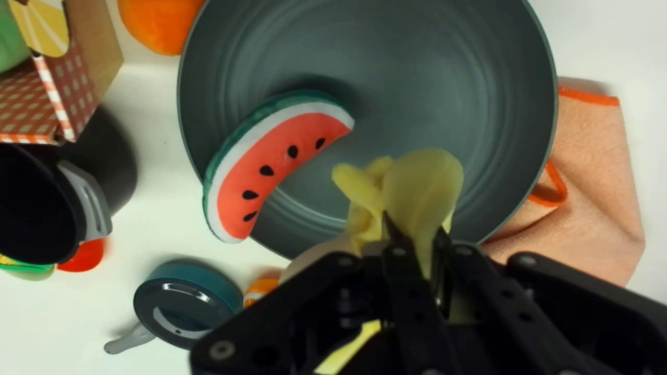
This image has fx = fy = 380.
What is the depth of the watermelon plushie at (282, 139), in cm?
27.2
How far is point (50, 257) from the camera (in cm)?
29.3
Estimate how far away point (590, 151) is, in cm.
27.8
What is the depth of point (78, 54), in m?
0.221
